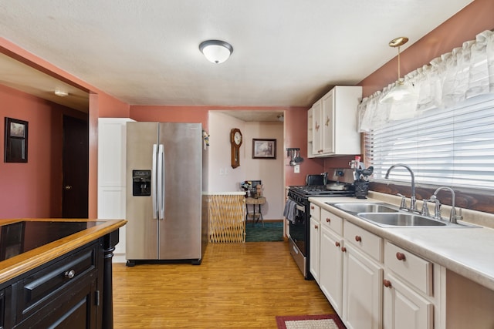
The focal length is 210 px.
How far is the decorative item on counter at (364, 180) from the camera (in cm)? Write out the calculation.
Edge pixels: (364, 168), (363, 198)
Physical span ≈ 31.6 cm
Span in the image = √((364 − 363)² + (198 − 168)²) = 30 px
Distance from the camera = focal length × physical span ÷ span in the image = 210 × 31.6 ÷ 30 = 221.2 cm
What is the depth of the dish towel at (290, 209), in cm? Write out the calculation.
Edge pixels: (291, 200), (288, 220)
Physical span ≈ 26.3 cm
Span in the image = √((291 − 288)² + (220 − 200)²) = 20 px
Distance from the camera = focal length × physical span ÷ span in the image = 210 × 26.3 ÷ 20 = 276.1 cm
